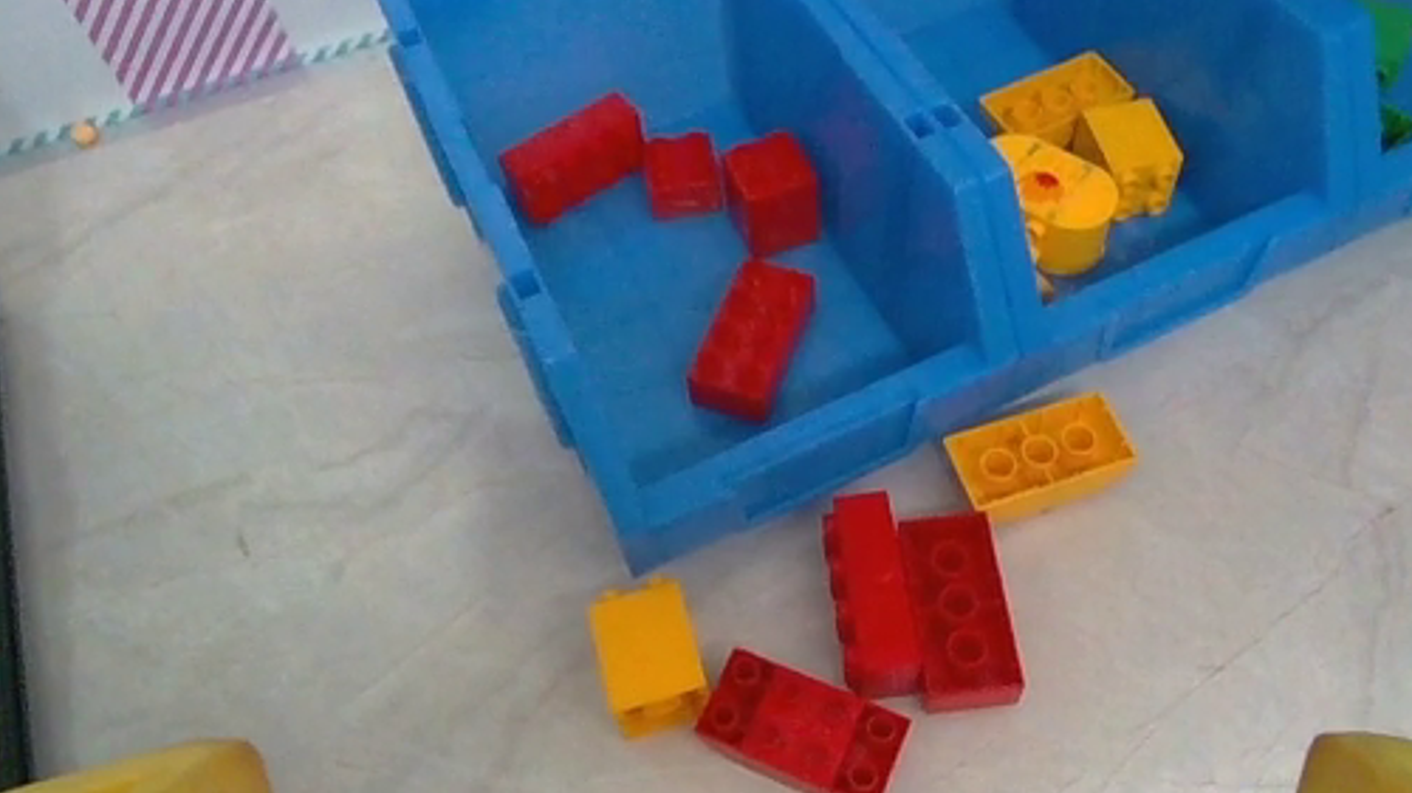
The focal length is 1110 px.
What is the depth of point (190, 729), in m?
0.387
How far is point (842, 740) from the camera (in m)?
0.353
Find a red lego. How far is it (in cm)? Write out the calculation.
Pixel: (809, 735)
Endpoints: (712, 694), (892, 770)
Size in pixels = √((892 - 712)² + (770 - 694)²) = 195 px
Real size ≈ 6.2 cm
Depth = focal length · real size / size in pixels = 1110 · 6.2 / 195 = 35.3 cm
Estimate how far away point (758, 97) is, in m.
0.506
